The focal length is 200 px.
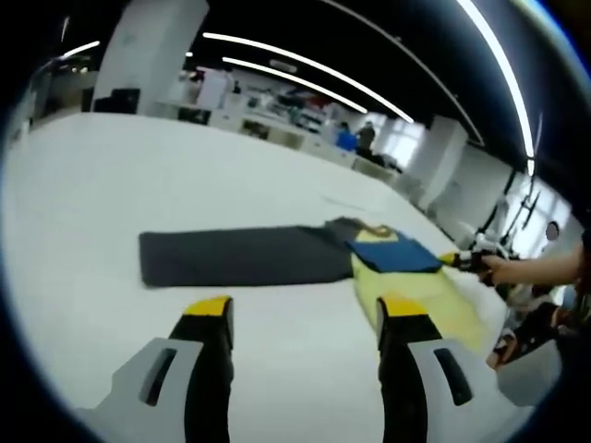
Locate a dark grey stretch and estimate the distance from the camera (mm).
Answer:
(240, 258), 245 mm

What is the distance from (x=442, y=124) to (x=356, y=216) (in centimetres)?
474.5

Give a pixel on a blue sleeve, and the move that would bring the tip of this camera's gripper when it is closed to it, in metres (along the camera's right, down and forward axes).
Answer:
(397,256), offset (0.216, 0.038, 0.281)

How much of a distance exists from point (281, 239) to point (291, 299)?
0.116m

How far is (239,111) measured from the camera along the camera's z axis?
192.4cm

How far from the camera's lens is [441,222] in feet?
10.271

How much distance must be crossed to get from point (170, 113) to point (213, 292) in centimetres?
276.5

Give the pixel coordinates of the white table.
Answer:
[112, 185]

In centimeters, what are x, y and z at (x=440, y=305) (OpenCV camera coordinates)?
(27.8, 18.1, 30.0)

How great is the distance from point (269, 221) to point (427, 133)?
5.411m

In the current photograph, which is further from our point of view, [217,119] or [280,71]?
[280,71]

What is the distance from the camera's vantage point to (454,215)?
3541 mm

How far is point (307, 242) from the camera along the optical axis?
1.108ft

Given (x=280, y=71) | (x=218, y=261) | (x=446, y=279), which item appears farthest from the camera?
(x=280, y=71)

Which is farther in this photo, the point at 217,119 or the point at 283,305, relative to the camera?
the point at 217,119

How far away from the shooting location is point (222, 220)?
0.299 meters

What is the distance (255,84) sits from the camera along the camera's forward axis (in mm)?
4853

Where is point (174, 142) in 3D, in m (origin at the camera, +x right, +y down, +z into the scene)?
(-0.433, -0.252, 0.523)

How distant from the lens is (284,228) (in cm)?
34.9

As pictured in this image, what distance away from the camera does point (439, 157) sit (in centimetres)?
343.9
